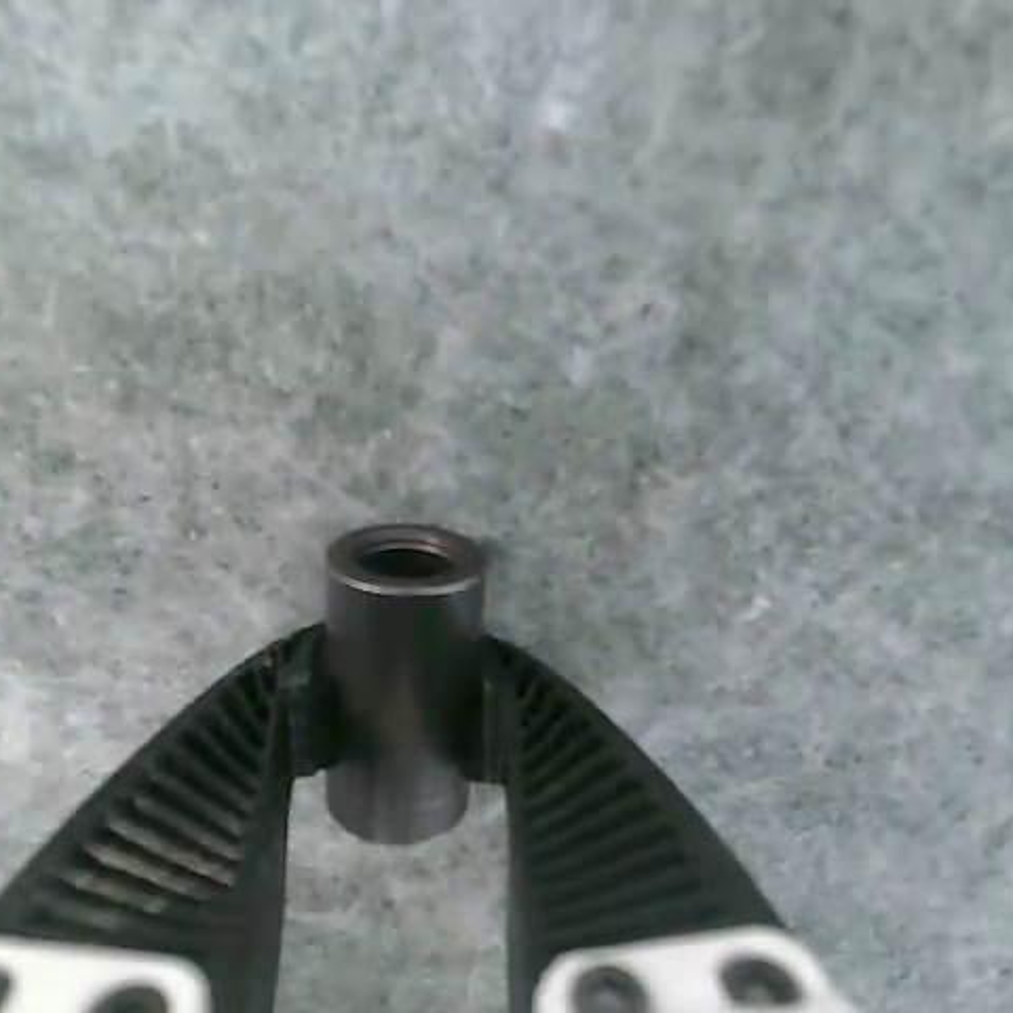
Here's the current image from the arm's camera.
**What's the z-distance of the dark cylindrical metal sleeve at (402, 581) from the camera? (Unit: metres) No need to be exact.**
0.11 m, roughly.

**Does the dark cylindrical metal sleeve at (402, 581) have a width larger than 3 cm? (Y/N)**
N.

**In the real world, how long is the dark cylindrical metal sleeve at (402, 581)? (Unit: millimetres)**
Probably 39 mm.

